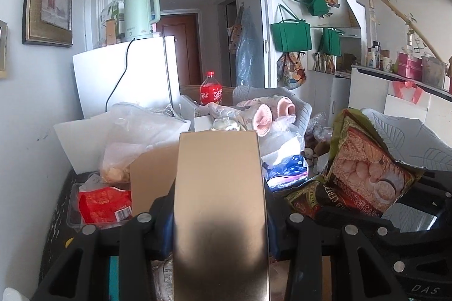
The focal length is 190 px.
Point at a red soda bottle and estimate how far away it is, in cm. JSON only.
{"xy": [211, 92], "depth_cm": 76.3}
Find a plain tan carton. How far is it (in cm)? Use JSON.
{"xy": [219, 201], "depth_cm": 8.5}
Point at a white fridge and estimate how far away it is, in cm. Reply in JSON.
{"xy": [125, 76], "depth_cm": 77.5}
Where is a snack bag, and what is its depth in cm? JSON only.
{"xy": [366, 179], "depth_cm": 8.7}
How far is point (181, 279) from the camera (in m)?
0.066
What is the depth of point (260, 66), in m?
1.892
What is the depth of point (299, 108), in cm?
55.3
